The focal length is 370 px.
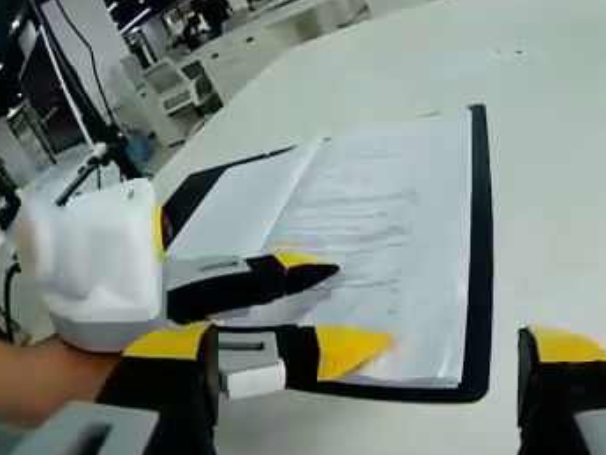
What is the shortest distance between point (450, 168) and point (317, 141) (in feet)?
0.647

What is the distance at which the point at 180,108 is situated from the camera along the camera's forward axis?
3165 mm

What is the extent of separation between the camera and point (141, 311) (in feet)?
0.512

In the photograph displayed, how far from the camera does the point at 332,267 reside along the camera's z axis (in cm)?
26.6

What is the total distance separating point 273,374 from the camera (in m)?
0.176

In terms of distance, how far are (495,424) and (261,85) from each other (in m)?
0.895

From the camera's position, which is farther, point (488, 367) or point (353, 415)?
point (353, 415)

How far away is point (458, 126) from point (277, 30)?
2609 mm

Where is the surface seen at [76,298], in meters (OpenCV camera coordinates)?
(-0.104, 0.036, 0.146)

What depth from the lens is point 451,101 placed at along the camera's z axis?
1.295 ft

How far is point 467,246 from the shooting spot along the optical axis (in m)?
0.237

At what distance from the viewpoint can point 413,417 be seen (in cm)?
17.9

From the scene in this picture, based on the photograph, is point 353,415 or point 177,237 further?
point 177,237

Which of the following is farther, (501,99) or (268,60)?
(268,60)

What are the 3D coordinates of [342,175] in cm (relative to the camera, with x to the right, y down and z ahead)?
(4.0, -5.2, 37.0)

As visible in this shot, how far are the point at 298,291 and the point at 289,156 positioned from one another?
0.262 metres

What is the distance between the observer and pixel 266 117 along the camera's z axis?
67.0cm

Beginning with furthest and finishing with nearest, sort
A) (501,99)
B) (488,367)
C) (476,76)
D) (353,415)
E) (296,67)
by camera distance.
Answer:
(296,67) → (476,76) → (501,99) → (353,415) → (488,367)

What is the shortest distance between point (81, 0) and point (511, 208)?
17.110 ft

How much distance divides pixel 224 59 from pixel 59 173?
237.6 cm

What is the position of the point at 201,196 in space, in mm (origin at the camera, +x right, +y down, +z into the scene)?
(-150, -42, 534)

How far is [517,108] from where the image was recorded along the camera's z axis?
12.79 inches

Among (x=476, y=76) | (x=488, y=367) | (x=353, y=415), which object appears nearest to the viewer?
(x=488, y=367)
